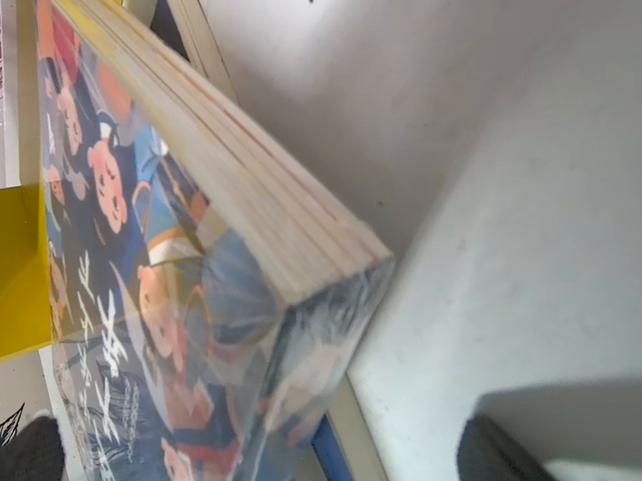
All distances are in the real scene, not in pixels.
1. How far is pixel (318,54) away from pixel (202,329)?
7 cm
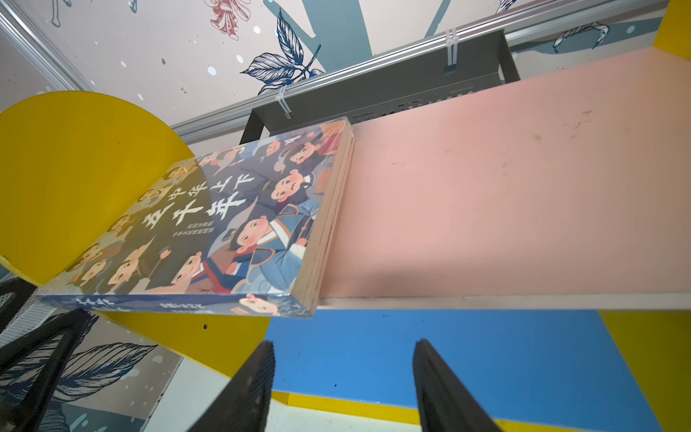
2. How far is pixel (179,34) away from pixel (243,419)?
59 cm
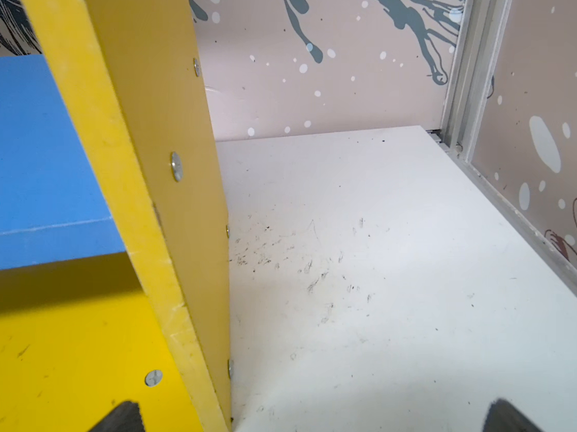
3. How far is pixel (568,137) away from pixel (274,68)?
33 cm
